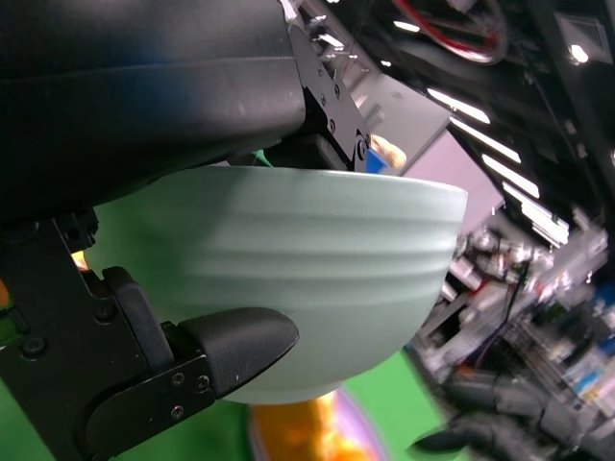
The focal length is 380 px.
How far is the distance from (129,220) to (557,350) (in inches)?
138.98

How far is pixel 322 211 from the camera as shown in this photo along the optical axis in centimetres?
9.4

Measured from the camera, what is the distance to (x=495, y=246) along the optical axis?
2.594 meters

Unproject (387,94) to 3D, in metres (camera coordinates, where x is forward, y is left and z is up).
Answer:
(1.701, -0.331, 0.618)

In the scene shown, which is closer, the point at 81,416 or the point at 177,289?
the point at 81,416

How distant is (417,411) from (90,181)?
2.360 ft

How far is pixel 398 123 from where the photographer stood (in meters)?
1.586

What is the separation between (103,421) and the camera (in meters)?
0.064

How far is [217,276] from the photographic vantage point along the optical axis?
0.318 feet

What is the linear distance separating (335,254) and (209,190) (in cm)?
3.6

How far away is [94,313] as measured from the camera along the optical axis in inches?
2.46

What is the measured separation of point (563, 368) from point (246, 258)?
11.477ft

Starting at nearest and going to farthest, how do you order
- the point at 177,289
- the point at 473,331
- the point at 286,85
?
1. the point at 286,85
2. the point at 177,289
3. the point at 473,331

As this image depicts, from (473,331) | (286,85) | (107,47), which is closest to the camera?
(107,47)

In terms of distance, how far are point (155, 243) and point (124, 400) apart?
0.044 metres

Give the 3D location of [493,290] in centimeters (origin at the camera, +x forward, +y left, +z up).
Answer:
(275.2, -131.2, -43.4)

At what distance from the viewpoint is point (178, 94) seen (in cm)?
5.1

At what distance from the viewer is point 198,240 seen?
0.312 ft

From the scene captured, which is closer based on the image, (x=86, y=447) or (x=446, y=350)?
(x=86, y=447)

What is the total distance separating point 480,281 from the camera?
2.856 metres

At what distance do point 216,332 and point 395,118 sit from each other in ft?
5.412

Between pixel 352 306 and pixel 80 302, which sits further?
pixel 352 306

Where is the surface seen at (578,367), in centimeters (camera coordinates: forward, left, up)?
(278.6, -197.9, -101.8)
